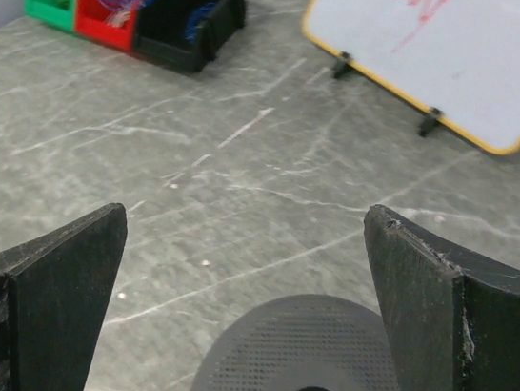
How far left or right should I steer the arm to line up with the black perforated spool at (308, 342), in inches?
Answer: About 2 inches to the right.
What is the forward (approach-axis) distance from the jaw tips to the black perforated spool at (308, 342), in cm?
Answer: Looks like 2 centimeters.
